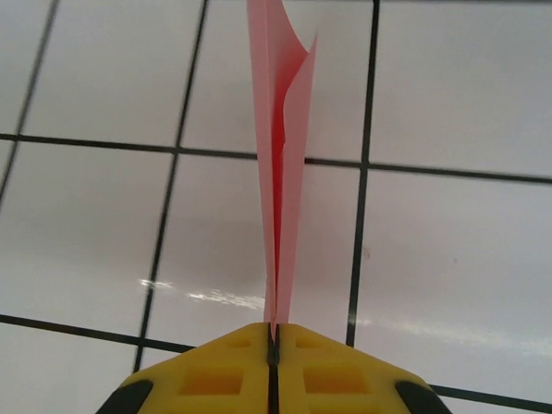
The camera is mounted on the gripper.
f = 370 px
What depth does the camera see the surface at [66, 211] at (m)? Somewhere near 0.197 m.
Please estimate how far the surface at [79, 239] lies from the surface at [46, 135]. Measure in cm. Roughly 6.8 cm.
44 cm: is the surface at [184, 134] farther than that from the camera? No.
